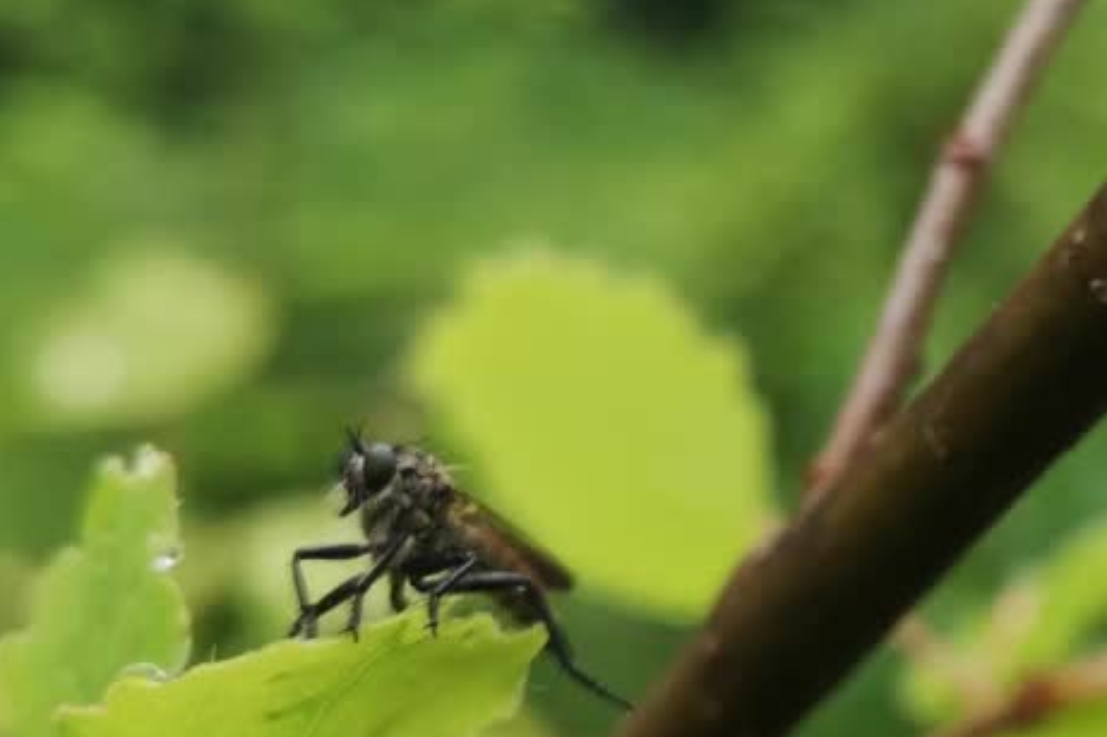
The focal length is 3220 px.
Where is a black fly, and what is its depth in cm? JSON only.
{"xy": [433, 553], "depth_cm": 14.6}
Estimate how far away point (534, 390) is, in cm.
18.1
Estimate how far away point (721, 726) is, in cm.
13.2
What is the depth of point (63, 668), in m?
0.128
